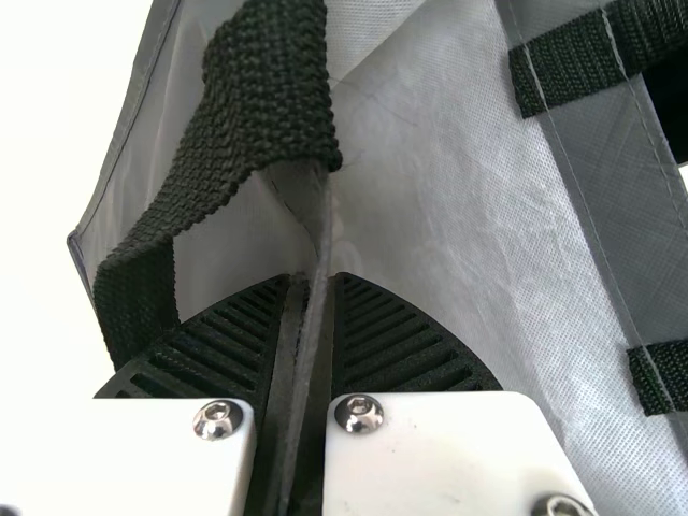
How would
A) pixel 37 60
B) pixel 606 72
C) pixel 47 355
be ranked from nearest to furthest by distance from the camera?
pixel 606 72 → pixel 47 355 → pixel 37 60

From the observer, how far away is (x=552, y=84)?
148mm

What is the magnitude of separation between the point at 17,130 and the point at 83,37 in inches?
5.11

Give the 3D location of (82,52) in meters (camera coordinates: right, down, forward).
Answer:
(-0.273, -0.213, 0.434)

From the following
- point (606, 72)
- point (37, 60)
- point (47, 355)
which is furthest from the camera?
point (37, 60)

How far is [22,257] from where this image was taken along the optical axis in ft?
1.184

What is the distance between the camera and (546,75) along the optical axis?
0.148 metres

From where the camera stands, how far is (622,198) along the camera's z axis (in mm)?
149

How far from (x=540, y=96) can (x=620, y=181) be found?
0.136ft

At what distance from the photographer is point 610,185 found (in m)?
0.150

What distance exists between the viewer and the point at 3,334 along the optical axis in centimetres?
34.1

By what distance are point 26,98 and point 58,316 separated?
8.26 inches

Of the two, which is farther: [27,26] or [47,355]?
[27,26]

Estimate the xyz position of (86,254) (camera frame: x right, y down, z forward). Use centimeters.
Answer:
(-23.1, -0.3, 37.5)

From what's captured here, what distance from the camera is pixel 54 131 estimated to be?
400 millimetres

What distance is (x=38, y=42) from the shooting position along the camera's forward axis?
41.2 cm

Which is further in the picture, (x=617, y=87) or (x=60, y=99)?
(x=60, y=99)

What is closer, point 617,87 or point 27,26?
point 617,87

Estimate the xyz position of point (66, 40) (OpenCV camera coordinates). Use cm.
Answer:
(-28.5, -22.2, 42.8)

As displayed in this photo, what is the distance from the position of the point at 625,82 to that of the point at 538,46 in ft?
0.102

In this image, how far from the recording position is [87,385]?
1.197ft

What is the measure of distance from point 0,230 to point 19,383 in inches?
5.12

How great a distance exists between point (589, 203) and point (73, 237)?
411mm
